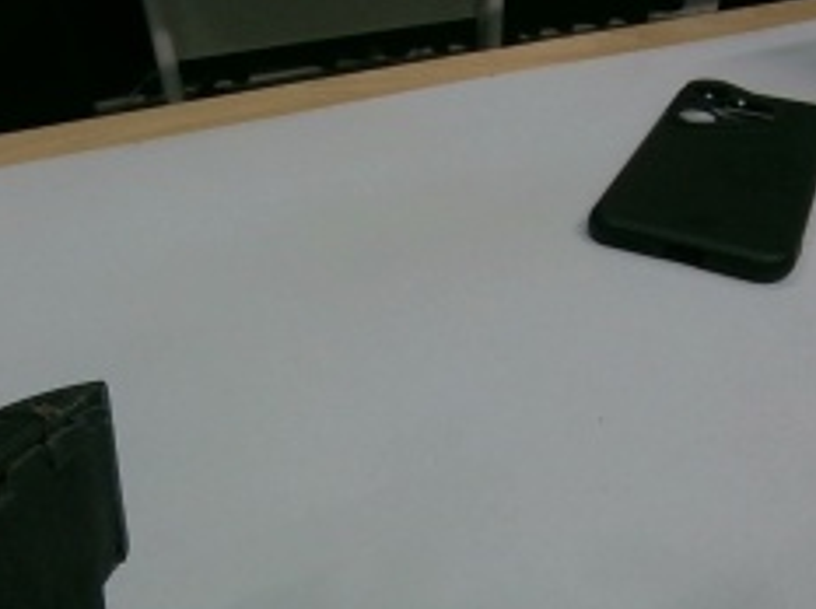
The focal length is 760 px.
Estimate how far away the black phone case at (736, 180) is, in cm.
30.6
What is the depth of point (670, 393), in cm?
23.2
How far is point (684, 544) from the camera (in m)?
0.190
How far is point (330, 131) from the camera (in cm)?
38.3
